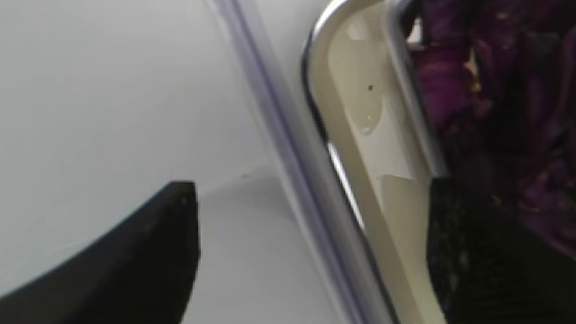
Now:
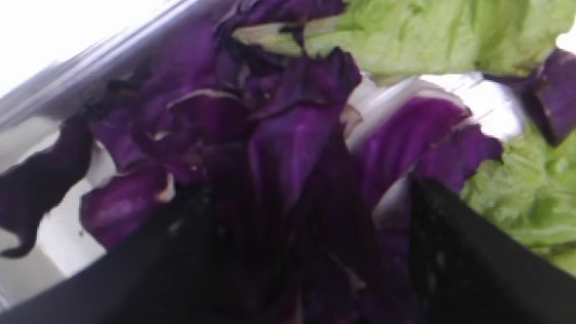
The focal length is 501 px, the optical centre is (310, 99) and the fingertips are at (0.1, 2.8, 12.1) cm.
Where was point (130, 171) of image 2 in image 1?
[443, 43]
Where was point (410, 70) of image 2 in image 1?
out of view
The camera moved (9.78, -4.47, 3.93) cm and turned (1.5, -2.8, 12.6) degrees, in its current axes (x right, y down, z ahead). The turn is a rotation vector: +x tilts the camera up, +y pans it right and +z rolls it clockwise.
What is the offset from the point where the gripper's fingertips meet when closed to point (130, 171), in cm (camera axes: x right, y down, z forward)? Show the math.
Match in image 1: (443, 43)
Lens distortion: small
With the camera's turn undone = (443, 43) rotated by (-1.5, 2.8, -12.6) degrees = (455, 25)
Shift in x = 455 - 130 = 325 px
Pixels from centre = 455 - 310 = 145 px
Depth = (focal length * move right - pixels from centre * move ahead) / shift = (501 * 9.78 - 145 * 3.93) / 325 = (4899.78 - 569.85) / 325 = 4329.93 / 325 = 13.3 cm
Right of the camera = (x - centre x) * depth / focal length = (130 - 310) * 13.3 / 501 = -4.8 cm
Down from the camera = (y - centre y) * depth / focal length = (171 - 99) * 13.3 / 501 = 1.9 cm
From the fingertips = (right, down, depth) - fingertips = (-4.8, 1.9, 13.3) - (0.1, 2.8, 12.1) = (-4.9, -0.9, 1.2) cm
If I closed now, would that point be between the fingertips? maybe
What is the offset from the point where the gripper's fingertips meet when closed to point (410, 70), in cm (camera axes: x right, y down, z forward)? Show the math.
Match in image 1: out of view, so can't triangulate
Depth by eye: about 13.0 cm
Right of the camera = (x - centre x) * depth / focal length = (410 - 310) * 13.0 / 501 = 2.6 cm
Down from the camera = (y - centre y) * depth / focal length = (70 - 99) * 13.0 / 501 = -0.8 cm
From the fingertips = (right, down, depth) - fingertips = (2.6, -0.8, 13.0) - (0.1, 2.8, 12.1) = (2.5, -3.6, 0.9) cm
If I closed now, would that point be between the fingertips? no
